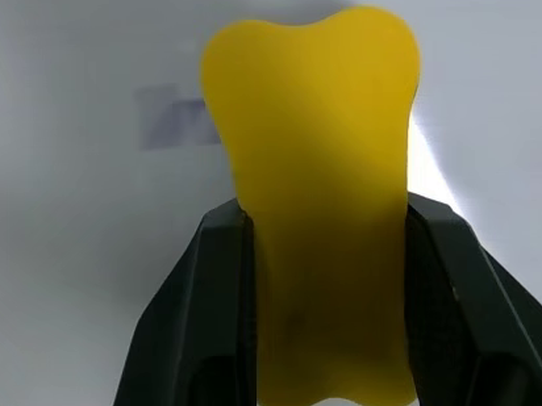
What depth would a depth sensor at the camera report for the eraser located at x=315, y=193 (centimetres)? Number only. 8.3
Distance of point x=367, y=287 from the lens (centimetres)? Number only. 8.6
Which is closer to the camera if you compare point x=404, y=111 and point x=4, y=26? point x=404, y=111
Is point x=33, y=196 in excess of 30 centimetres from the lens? nope
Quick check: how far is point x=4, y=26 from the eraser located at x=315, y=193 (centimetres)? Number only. 7.5
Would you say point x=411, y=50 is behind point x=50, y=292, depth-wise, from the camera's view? nope
